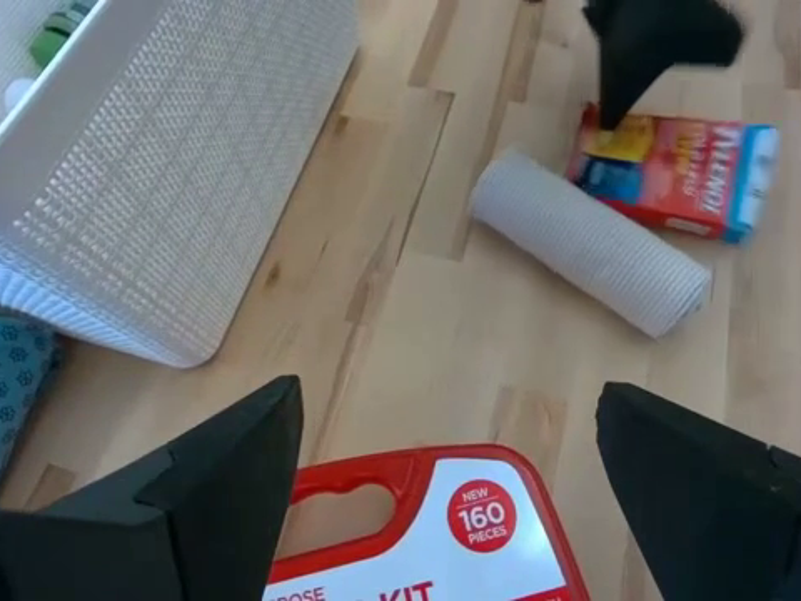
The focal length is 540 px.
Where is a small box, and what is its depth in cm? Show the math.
Pixel: (680, 172)
Endpoints: (576, 150), (769, 188)
Apparent span = √((769 − 576)² + (188 − 150)²) = 197 px
Actual span ≈ 13.5 cm
Depth = focal length × actual span ÷ apparent span = 540 × 13.5 ÷ 197 = 37.0 cm
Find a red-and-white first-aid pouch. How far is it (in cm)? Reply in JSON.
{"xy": [471, 543], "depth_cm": 24.1}
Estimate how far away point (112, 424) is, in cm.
36.1
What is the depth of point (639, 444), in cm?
8.9
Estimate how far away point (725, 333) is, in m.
0.361
